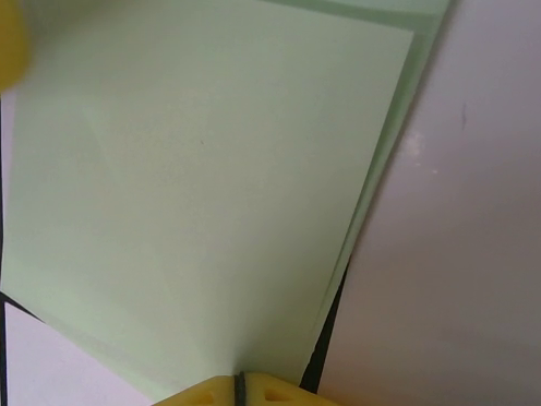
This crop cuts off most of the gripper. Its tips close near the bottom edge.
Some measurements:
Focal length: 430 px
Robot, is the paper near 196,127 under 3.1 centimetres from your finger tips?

no

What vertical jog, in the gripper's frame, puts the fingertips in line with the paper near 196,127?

5.4 centimetres up

